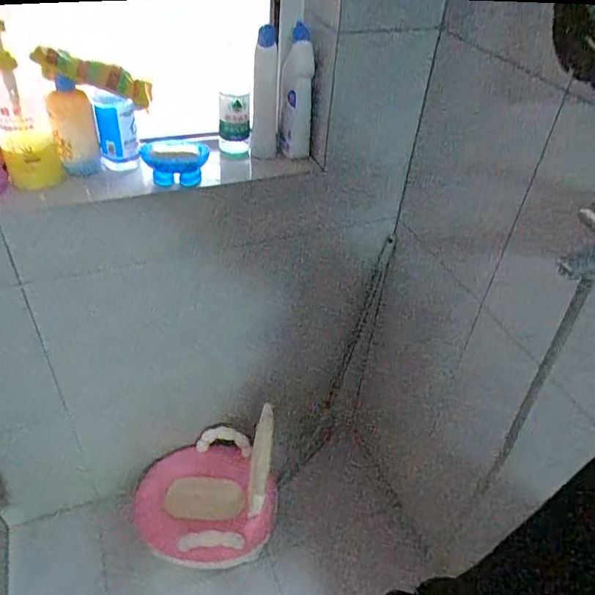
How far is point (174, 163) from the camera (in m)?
0.96
